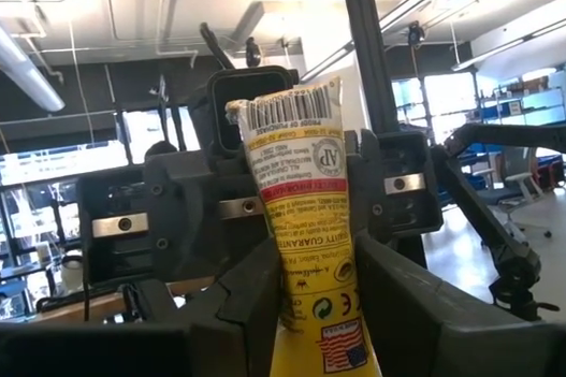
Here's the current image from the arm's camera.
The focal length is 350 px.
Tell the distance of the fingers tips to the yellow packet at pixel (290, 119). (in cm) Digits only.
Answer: 4.2
